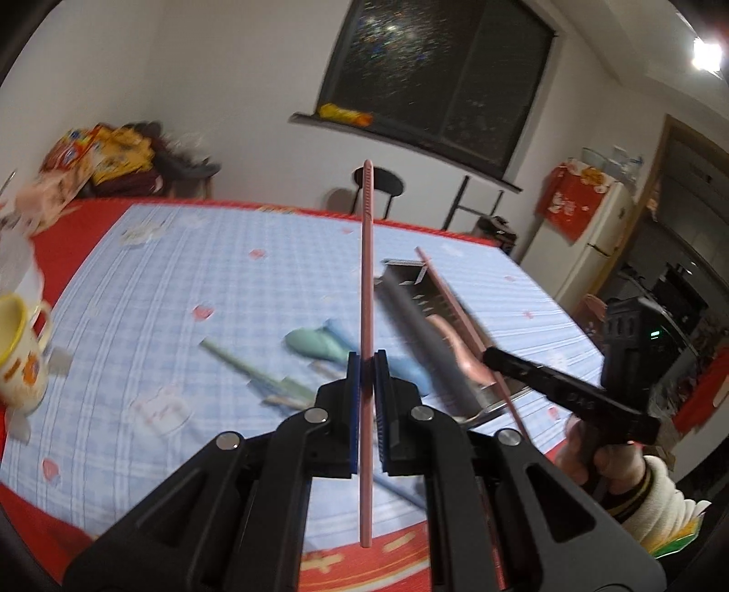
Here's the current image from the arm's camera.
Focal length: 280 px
distance from camera to the spot at pixel [232, 282]?
362 mm
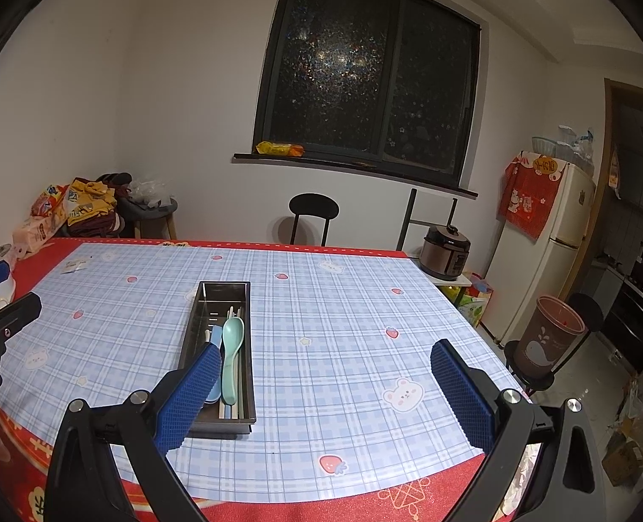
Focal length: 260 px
distance from camera to the spot at pixel [274, 267]?
617 mm
